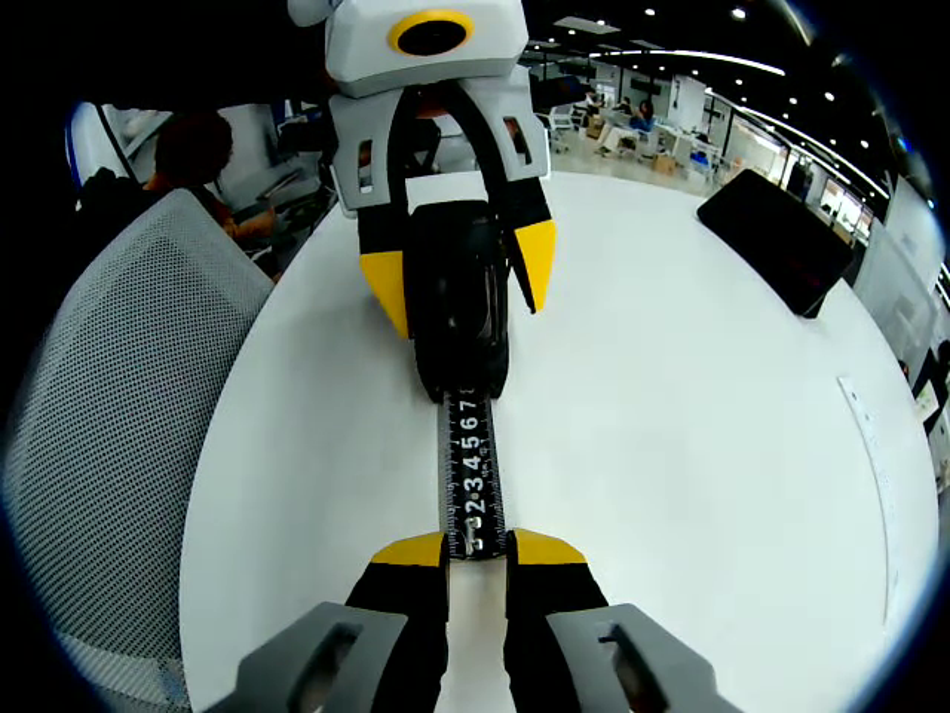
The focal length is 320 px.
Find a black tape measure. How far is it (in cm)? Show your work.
Location: (469, 459)
Edge pixels: (442, 476), (498, 473)
Apparent size = √((498 - 442)² + (476 - 473)²) = 56 px
Actual size ≈ 2.4 cm
Depth = focal length · actual size / apparent size = 320 · 2.4 / 56 = 13.7 cm
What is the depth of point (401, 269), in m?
0.142
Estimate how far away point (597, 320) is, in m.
0.208
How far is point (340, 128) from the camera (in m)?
0.104
